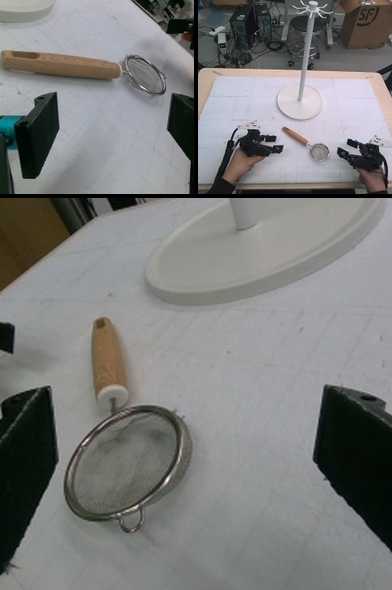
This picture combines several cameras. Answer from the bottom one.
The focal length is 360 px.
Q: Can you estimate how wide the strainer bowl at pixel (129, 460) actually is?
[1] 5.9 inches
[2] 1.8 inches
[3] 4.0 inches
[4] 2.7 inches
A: 4
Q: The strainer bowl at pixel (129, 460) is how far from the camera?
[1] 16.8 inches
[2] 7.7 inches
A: 2
